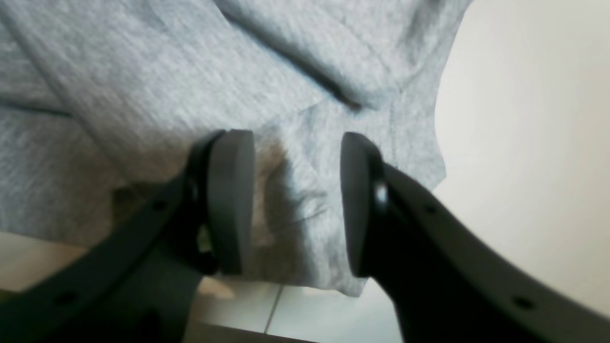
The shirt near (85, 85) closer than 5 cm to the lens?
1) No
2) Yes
1
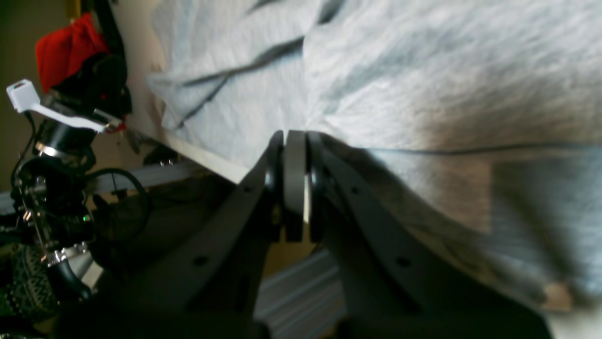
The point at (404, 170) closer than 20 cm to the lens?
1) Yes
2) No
1
